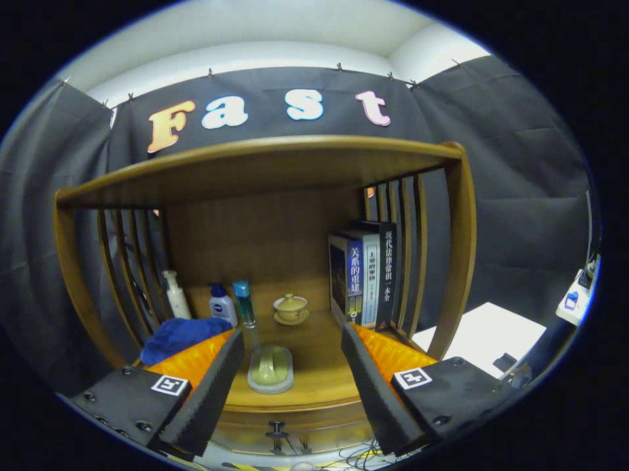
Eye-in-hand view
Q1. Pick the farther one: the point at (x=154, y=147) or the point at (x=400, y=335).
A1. The point at (x=154, y=147).

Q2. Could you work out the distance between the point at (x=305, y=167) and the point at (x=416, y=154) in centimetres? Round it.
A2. About 13 centimetres.

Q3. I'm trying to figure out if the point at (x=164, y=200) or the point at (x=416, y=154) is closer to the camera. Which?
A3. The point at (x=416, y=154).

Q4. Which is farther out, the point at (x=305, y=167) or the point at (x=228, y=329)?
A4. The point at (x=228, y=329).

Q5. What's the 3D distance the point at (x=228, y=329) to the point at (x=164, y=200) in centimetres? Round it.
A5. About 32 centimetres.

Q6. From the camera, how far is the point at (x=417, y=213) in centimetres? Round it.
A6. About 30 centimetres.

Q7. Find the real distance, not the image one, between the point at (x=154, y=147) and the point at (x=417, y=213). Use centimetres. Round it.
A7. About 107 centimetres.

